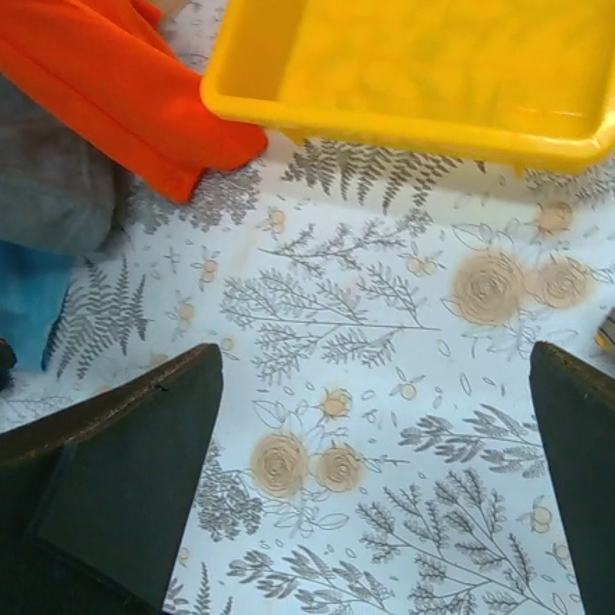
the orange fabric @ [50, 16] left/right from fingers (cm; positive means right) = -16.5
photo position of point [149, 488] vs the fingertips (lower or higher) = lower
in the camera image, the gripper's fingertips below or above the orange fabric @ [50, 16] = below
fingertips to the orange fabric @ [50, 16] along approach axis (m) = 0.196
